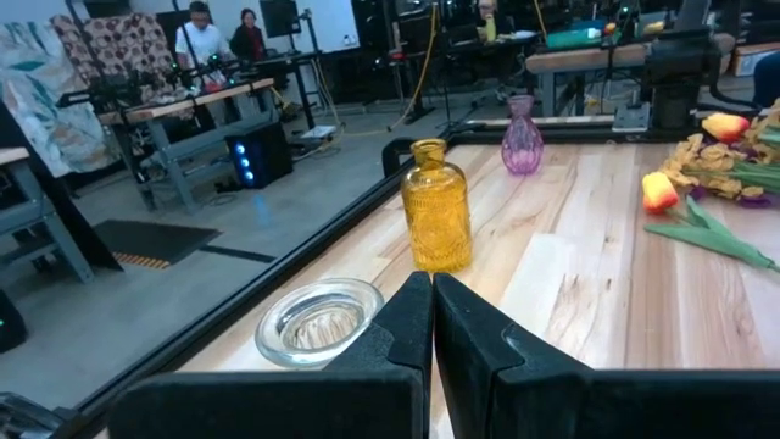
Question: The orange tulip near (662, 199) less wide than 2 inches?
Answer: Yes

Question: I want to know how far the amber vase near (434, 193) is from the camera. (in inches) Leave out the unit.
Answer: 14

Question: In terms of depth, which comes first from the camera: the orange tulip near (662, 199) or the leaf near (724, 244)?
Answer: leaf

